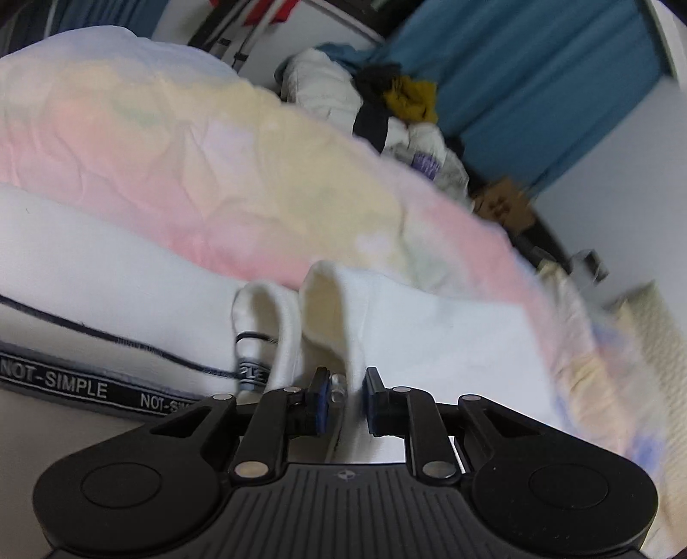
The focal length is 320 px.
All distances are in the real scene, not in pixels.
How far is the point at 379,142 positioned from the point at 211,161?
869mm

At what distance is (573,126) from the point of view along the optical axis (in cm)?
141.4

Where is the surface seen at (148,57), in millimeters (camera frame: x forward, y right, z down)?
(229, -222, -269)

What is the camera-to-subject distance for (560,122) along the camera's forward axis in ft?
4.610

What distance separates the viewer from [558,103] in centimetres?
130.9

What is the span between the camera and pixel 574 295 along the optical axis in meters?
0.807

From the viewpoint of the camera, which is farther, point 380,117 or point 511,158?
point 511,158

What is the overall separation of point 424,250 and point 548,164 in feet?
6.377

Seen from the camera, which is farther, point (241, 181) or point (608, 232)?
point (608, 232)

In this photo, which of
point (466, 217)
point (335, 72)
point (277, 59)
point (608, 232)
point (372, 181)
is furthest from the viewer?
point (608, 232)

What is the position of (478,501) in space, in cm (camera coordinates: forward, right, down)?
(5.0, 2.6, 4.0)

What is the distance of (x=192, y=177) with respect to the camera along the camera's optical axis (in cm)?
20.4

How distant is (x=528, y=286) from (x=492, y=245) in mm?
152

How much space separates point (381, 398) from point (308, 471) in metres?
0.049

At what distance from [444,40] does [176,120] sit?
1486 millimetres

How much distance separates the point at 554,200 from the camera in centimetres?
172.8

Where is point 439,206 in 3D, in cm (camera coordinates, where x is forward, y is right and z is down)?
(50.4, 15.6, -15.2)

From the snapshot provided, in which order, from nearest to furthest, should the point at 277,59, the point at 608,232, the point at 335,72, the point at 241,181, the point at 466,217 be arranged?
1. the point at 241,181
2. the point at 466,217
3. the point at 335,72
4. the point at 277,59
5. the point at 608,232

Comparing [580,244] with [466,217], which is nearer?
[466,217]

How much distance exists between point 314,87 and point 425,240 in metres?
0.778

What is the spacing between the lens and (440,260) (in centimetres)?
41.5

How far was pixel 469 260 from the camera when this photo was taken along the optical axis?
48.0 cm

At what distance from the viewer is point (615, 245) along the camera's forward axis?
52.63 inches
